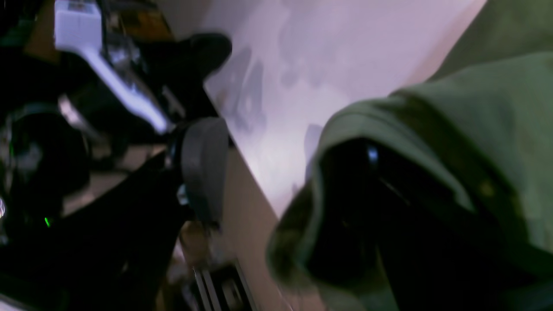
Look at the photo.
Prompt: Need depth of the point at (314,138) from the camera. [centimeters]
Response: 21.9 centimeters

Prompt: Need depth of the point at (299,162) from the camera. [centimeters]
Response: 23.6 centimeters

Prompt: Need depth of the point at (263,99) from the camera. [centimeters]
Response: 27.1 centimeters

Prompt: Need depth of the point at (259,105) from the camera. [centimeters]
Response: 27.7 centimeters

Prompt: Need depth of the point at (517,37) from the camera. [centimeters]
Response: 10.4 centimeters

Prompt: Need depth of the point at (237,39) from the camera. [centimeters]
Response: 29.9 centimeters

